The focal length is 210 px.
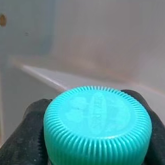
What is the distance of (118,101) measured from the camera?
0.070m

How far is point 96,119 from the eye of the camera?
2.44 inches

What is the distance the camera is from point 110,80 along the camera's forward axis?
25.0 centimetres

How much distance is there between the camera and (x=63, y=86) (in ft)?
0.778

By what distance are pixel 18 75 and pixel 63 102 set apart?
22.7 centimetres

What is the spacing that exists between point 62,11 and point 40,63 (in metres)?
0.074

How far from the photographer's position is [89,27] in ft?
0.841

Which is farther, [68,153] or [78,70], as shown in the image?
[78,70]

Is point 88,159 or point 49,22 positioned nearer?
point 88,159

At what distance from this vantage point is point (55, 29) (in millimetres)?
284

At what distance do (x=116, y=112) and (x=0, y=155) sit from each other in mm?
37

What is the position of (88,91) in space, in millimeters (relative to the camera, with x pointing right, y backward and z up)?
(2, -74, -3)

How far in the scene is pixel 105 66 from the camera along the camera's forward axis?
0.255 metres

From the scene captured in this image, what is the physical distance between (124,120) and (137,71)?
17.8cm

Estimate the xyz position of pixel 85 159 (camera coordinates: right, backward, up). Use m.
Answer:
(0.001, -0.055, -0.021)

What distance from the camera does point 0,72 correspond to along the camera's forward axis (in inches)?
11.25

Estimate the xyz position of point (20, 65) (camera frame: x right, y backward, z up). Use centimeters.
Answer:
(-8.4, -27.7, 2.2)

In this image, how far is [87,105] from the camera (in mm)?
67

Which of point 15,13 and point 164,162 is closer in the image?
point 164,162

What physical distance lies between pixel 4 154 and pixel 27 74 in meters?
0.219

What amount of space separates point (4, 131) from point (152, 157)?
32.2 centimetres
